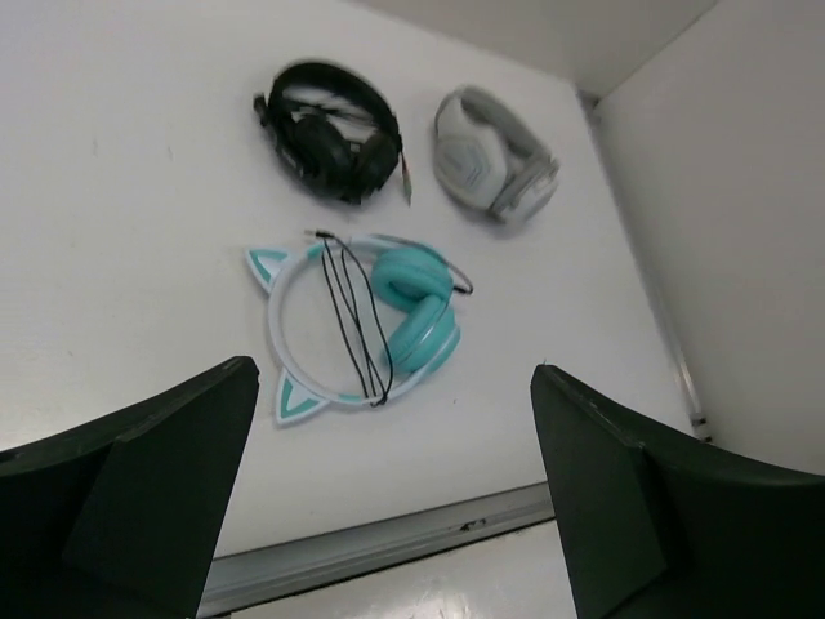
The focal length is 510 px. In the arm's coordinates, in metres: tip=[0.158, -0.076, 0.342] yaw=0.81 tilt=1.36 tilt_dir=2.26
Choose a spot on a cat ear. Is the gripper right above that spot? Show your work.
Cat ear: at (264, 261)
Where the gripper would land: (195, 485)
Error right in the picture ≈ 0.023 m
Error up in the picture ≈ 0.210 m
Picture right, in the arm's axes = (cos(yaw), sin(yaw)) = (cos(0.81), sin(0.81)) = (0.689, 0.724)
Picture up, in the arm's axes = (-sin(yaw), cos(yaw)) = (-0.724, 0.689)
Move = error right × picture right + error up × picture up = 0.023 × (0.689, 0.724) + 0.210 × (-0.724, 0.689) = (-0.136, 0.161) m
New position = tip + move = (0.158, -0.076) + (-0.136, 0.161) = (0.022, 0.085) m
Length of the move = √((-0.136)² + 0.161²) = 0.211 m
Lined up (within 0.02 m)? 0.211 ≥ 0.02, so no
